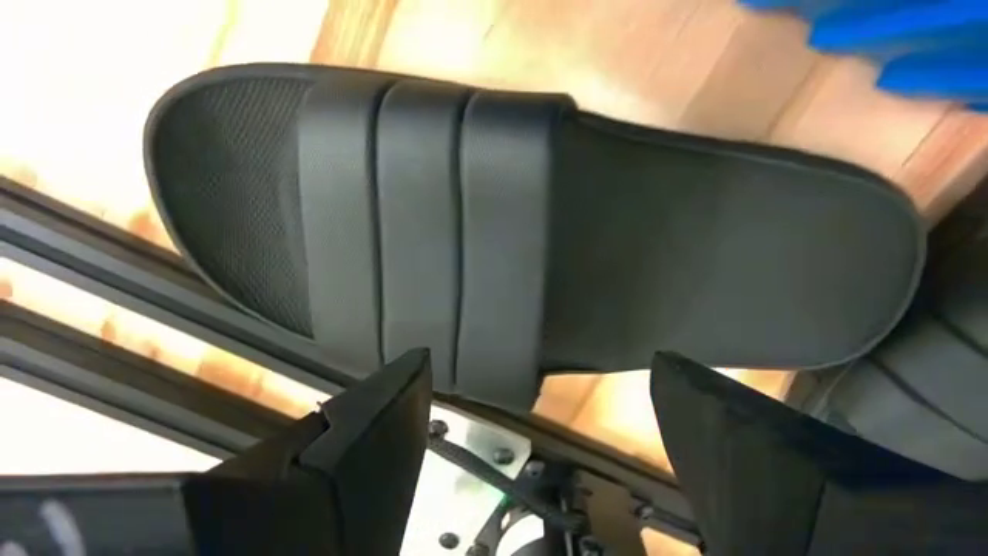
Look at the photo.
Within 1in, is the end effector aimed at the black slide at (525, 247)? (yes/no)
yes

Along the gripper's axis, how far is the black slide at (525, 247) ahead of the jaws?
5.5cm

